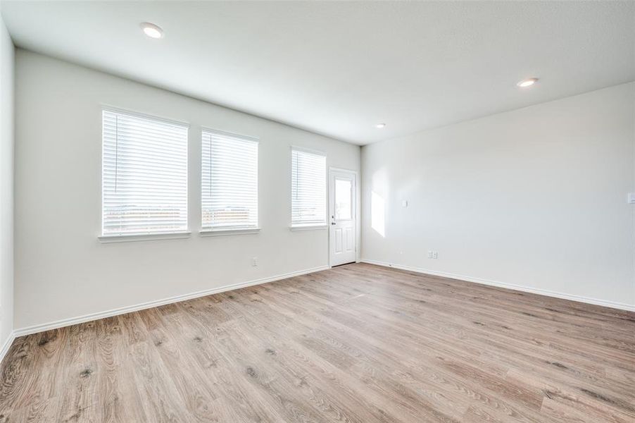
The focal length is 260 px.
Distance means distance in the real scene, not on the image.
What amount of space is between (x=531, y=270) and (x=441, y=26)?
3.73 metres

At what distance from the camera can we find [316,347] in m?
2.32

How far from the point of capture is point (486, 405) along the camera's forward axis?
1.63 metres

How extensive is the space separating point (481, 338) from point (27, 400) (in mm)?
3574

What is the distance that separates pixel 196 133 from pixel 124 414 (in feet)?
10.5

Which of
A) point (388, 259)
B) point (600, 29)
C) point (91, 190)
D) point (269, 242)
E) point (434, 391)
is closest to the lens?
point (434, 391)

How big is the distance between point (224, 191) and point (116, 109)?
159 centimetres

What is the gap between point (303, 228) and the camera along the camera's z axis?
16.4 ft

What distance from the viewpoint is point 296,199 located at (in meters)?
4.93

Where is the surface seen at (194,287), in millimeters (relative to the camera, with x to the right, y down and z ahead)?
(-1734, 1078, 3619)

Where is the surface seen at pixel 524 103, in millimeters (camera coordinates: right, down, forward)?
(3065, -1597, 3791)

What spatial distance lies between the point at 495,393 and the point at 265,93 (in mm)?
3826

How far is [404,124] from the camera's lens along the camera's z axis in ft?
15.5

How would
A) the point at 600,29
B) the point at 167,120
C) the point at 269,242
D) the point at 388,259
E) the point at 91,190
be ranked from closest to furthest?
1. the point at 600,29
2. the point at 91,190
3. the point at 167,120
4. the point at 269,242
5. the point at 388,259

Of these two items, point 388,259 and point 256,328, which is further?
point 388,259

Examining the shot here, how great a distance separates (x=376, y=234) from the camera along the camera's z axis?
19.5 feet

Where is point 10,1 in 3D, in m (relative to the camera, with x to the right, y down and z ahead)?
(-2.35, -1.61, 1.97)

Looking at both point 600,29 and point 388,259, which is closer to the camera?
point 600,29

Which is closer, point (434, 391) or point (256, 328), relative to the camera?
point (434, 391)

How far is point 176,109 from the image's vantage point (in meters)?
3.49

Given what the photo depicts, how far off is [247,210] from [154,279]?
5.23 ft

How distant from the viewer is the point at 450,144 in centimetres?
477

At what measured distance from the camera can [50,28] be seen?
89.1 inches
